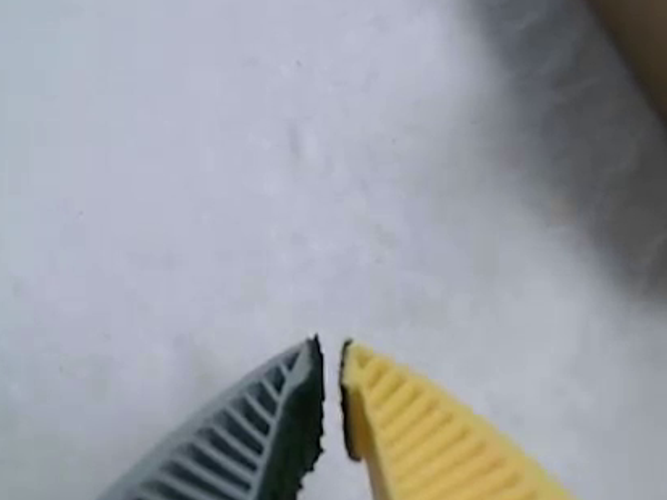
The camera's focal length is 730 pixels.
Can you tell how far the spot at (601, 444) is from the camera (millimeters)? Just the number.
167

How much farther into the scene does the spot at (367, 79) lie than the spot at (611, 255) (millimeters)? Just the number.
41

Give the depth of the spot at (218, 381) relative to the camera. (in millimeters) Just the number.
196

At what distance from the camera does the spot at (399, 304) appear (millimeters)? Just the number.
192

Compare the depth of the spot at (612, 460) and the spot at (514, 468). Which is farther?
spot at (612, 460)

